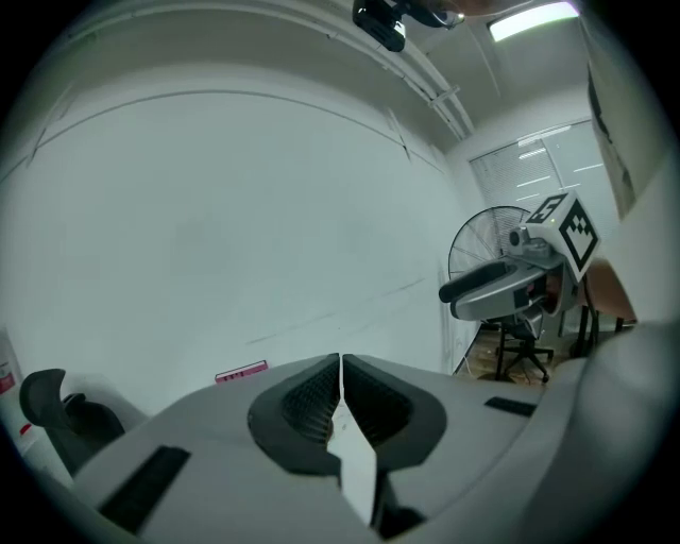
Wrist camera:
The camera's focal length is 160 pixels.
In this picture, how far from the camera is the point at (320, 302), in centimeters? Its depth is about 56.4 centimeters.
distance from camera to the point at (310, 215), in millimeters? The point at (310, 215) sits about 579 millimeters away.
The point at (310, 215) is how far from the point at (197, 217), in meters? Around 0.382 meters, point to point.
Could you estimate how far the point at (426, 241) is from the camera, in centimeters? Its depth is about 102.9 centimeters.
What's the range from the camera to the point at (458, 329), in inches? Depth: 48.2 inches.
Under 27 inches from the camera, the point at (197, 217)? yes
